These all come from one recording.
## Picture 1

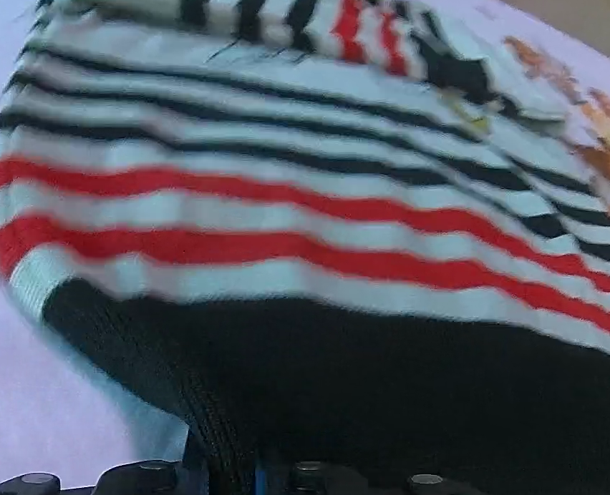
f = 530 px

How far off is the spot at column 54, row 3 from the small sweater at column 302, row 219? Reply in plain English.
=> A straight line from the small sweater at column 302, row 219 to the spot at column 54, row 3 would be 21.8cm long.
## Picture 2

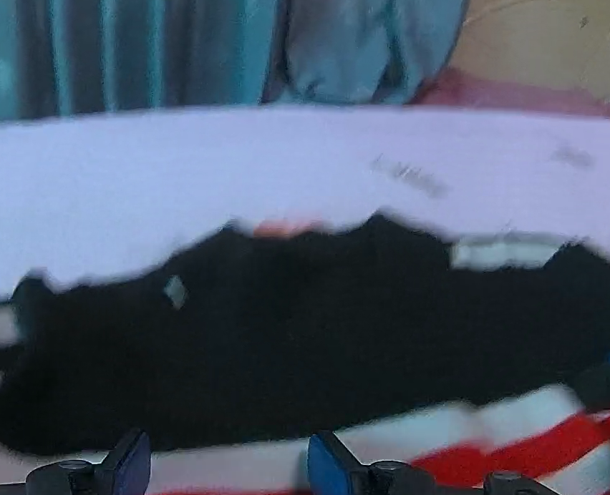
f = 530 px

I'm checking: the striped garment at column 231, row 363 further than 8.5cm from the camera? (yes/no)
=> yes
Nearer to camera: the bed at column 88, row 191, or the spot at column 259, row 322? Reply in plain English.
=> In the comparison between the bed at column 88, row 191 and the spot at column 259, row 322, the closer to the camera is the spot at column 259, row 322.
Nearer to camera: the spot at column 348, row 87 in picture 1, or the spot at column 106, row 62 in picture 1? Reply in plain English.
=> For the spot at column 348, row 87 in picture 1 versus the spot at column 106, row 62 in picture 1, closer to the camera is the spot at column 106, row 62 in picture 1.
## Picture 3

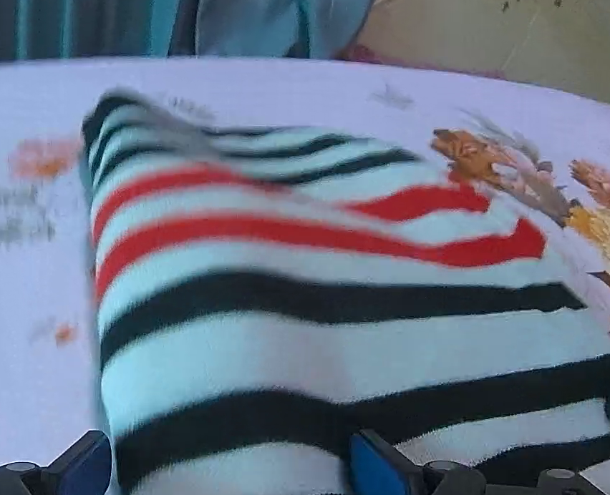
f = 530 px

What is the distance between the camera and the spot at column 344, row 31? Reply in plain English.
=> The range from the camera to the spot at column 344, row 31 is 149.9cm.
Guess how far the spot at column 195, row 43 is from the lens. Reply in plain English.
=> The distance from the camera to the spot at column 195, row 43 is 139.4cm.
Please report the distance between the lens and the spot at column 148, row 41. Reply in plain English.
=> The distance from the camera to the spot at column 148, row 41 is 138.1cm.
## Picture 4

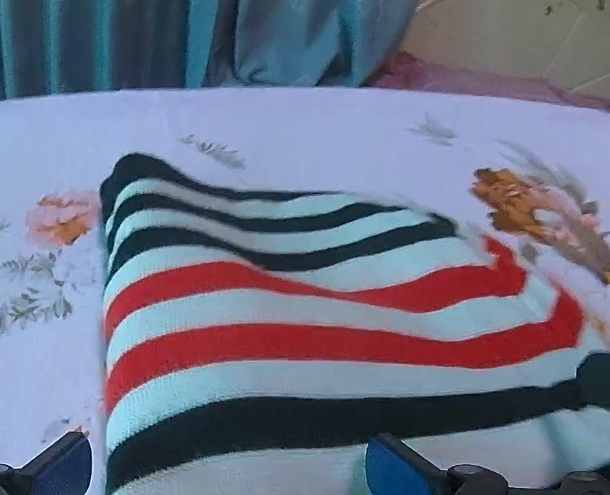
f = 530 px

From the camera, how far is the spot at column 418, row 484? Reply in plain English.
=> The spot at column 418, row 484 lies at roughly 10.8cm from the camera.
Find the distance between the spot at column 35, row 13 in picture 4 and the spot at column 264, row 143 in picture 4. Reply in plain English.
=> The actual distance between the spot at column 35, row 13 in picture 4 and the spot at column 264, row 143 in picture 4 is close to 114.1cm.
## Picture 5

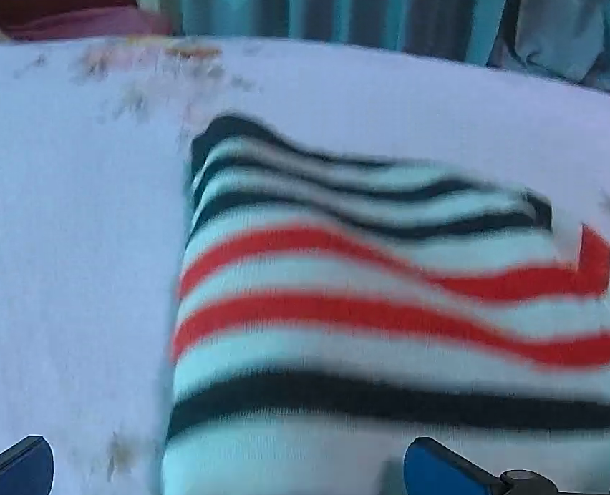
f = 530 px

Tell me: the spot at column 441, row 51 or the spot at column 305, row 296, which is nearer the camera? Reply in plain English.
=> Measured from the camera, the closer of the spot at column 441, row 51 and the spot at column 305, row 296 is the spot at column 305, row 296.
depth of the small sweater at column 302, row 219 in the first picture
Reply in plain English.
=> The estimated depth of the small sweater at column 302, row 219 in the first picture from the camera is 23.2cm.
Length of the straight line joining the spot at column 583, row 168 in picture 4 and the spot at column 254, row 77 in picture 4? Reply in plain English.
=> Straight-line distance, the spot at column 583, row 168 in picture 4 to the spot at column 254, row 77 in picture 4: 107.4cm.
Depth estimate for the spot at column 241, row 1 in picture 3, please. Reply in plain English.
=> The range from the camera to the spot at column 241, row 1 in picture 3 is 136.4cm.
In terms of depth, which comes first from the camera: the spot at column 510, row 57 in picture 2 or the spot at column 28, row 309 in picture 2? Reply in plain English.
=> From the camera's viewpoint, the closer of the spot at column 510, row 57 in picture 2 and the spot at column 28, row 309 in picture 2 is the spot at column 28, row 309 in picture 2.
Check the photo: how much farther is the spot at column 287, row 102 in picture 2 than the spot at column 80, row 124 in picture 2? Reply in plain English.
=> With the spot at column 80, row 124 in picture 2 set to zero depth, the spot at column 287, row 102 in picture 2 sits at 103.3cm.
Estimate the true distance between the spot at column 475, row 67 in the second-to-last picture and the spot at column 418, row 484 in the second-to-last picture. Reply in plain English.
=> distance from the spot at column 475, row 67 in the second-to-last picture to the spot at column 418, row 484 in the second-to-last picture is roughly 184.9cm
